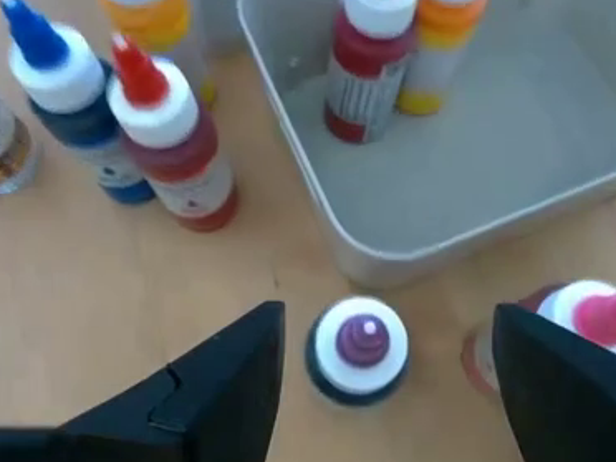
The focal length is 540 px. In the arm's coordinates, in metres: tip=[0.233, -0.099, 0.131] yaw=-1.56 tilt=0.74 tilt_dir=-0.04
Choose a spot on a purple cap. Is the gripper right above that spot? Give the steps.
Purple cap: pixel (360, 348)
Where the gripper would land: (367, 358)
Offset right in the image ≈ -0.002 m
Offset up in the image ≈ 0.003 m
Image right, in the arm's axes = (cos(yaw), sin(yaw)) = (cos(-1.56), sin(-1.56)) = (0.011, -1.000)
Image up, in the arm's axes = (-sin(yaw), cos(yaw)) = (1.000, 0.011)
Move = offset right * image right + offset up * image up = -0.002 * (0.011, -1.000) + 0.003 * (1.000, 0.011) = (0.003, 0.002) m
Target = tip + move = (0.233, -0.099) + (0.003, 0.002) = (0.236, -0.097) m
Length of the move = sqrt(0.003^2 + 0.002^2) = 0.004 m
Lined up (within 0.02 m)? 0.004 < 0.02, so yes
